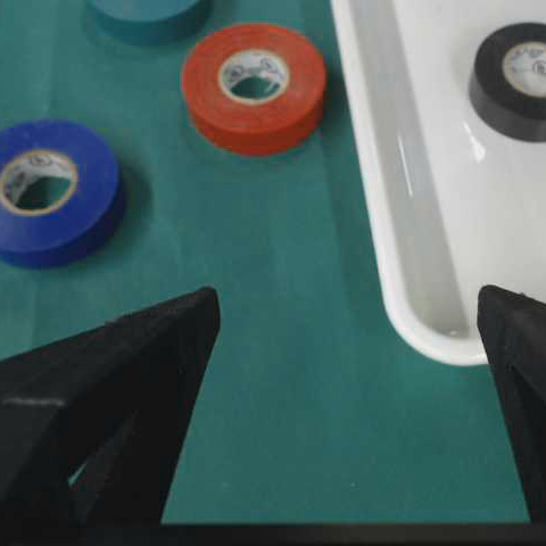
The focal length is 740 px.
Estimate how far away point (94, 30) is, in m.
0.403
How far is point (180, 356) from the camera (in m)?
0.132
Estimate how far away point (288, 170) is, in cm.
37.0
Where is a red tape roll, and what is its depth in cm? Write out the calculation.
Position in the image: (241, 122)
Edges: (182, 89), (324, 89)
Size in the image = 324 - 182 = 142 px
Physical size ≈ 7.0 cm
Depth = focal length * physical size / size in the image = 740 * 7.0 / 142 = 36.5 cm
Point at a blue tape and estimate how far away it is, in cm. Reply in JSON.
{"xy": [55, 236], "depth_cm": 32.6}
